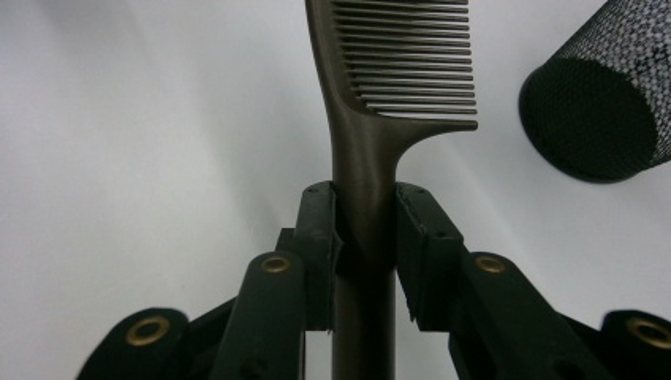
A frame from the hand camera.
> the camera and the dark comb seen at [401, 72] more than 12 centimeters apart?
no
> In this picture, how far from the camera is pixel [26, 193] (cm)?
The distance between the lens and pixel [26, 193] is 16.4 centimeters.
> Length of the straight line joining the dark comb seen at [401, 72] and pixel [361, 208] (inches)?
The direct distance between the dark comb seen at [401, 72] and pixel [361, 208] works out to 1.5 inches.
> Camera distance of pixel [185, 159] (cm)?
From the lens, pixel [185, 159] is about 17.7 centimeters away.
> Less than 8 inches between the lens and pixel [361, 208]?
yes
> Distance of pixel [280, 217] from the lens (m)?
The distance from the camera to pixel [280, 217] is 0.172 meters.
